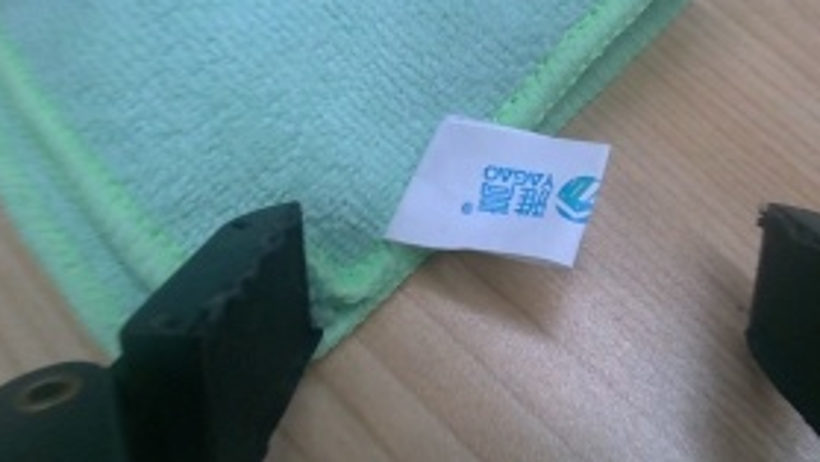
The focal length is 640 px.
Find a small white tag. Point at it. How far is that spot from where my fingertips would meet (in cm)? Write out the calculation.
Where the fingertips would meet: pixel (525, 242), depth ≈ 11.2 cm
Small white tag: pixel (501, 198), depth ≈ 8.9 cm
Ahead = object depth − fingertip depth = 8.9 − 11.2 = -2.3 cm
Right of the fingertips ≈ -0.5 cm
Down from the fingertips ≈ -0.7 cm
Straight-line distance = √(ahead² + right² + down²) = √((-2.3)² + (-0.5)² + (-0.7)²) = 2.5 cm
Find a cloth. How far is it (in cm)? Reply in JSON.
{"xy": [263, 7], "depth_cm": 10.2}
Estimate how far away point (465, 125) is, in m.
0.092
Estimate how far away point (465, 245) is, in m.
0.089
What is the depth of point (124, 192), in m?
0.097
